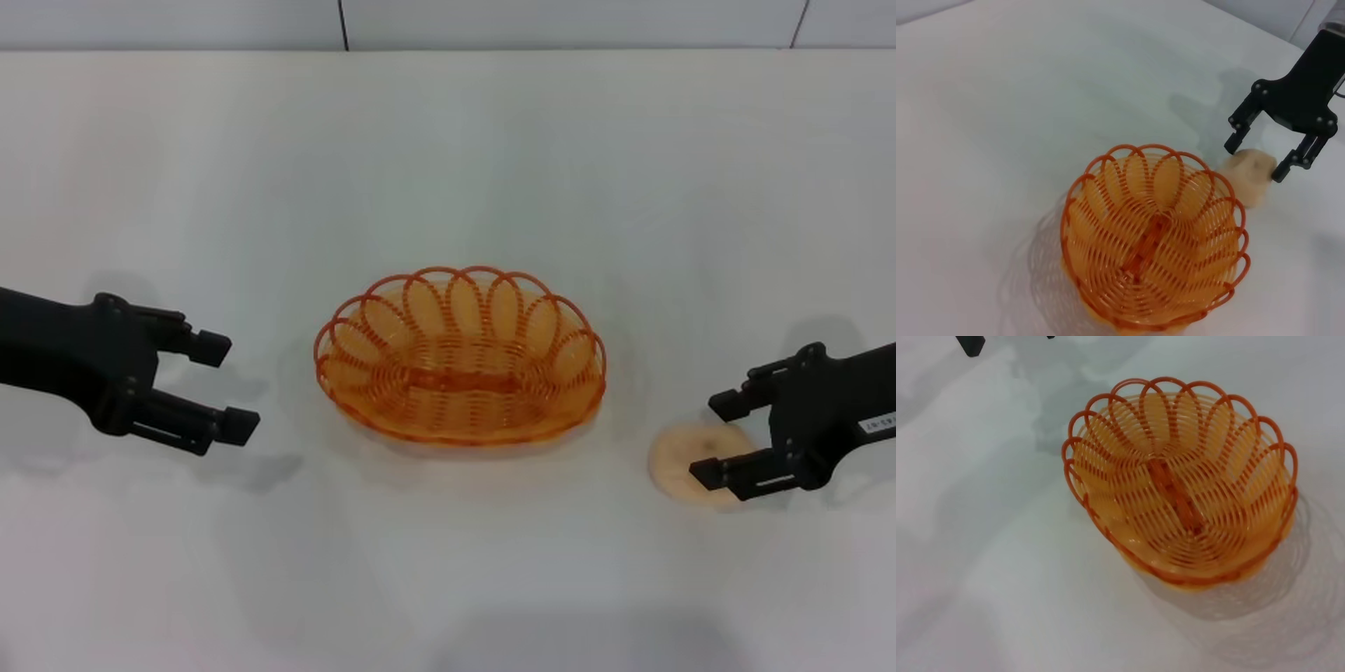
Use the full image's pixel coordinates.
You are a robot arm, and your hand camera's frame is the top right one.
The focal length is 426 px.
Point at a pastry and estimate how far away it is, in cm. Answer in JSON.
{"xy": [1250, 180], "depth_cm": 41.2}
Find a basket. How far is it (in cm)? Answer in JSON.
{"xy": [1106, 231], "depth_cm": 33.6}
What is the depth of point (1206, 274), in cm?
31.8
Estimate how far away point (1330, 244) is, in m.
0.434
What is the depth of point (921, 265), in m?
0.285
